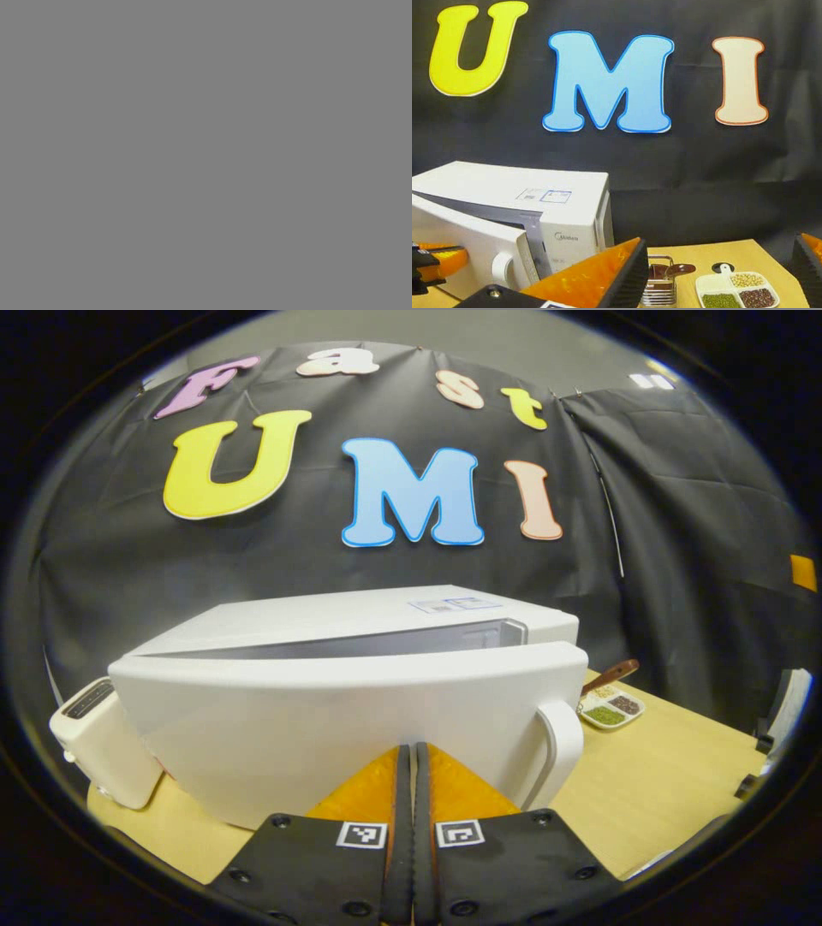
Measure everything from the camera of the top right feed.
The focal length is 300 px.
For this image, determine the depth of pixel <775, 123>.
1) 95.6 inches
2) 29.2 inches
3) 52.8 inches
2)
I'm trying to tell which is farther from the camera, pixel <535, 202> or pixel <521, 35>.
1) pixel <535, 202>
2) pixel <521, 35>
2)
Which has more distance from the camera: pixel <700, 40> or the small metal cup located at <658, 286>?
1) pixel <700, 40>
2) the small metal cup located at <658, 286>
1)
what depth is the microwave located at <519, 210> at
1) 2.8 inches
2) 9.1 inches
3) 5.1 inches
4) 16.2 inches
4)
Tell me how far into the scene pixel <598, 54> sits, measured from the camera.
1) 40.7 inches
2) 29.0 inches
2)
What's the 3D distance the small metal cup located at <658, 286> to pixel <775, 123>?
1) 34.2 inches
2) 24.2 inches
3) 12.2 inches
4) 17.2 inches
2)
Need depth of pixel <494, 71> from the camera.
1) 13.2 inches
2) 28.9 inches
2)
